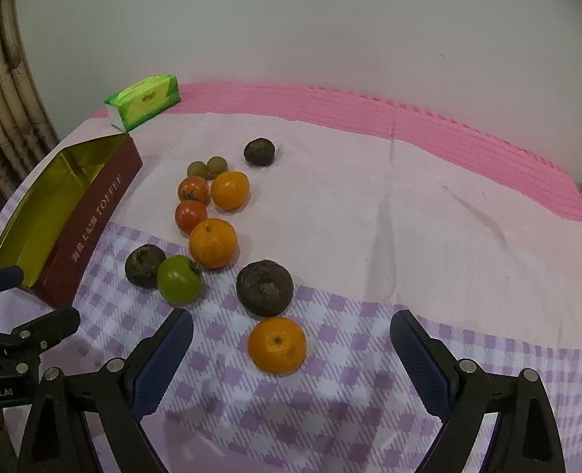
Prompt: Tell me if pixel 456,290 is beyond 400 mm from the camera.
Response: No

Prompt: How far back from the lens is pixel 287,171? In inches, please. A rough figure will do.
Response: 11 in

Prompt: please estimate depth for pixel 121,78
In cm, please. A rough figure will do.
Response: 51 cm

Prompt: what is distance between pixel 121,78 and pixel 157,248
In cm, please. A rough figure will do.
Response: 67 cm

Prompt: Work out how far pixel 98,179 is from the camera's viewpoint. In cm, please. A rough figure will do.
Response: 22 cm

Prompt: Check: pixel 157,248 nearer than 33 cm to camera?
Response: Yes

